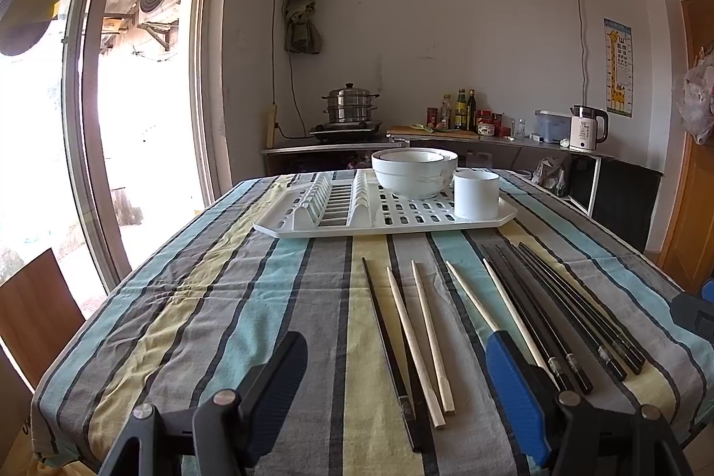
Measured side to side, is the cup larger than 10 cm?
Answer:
No
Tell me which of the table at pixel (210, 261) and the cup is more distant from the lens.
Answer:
The cup
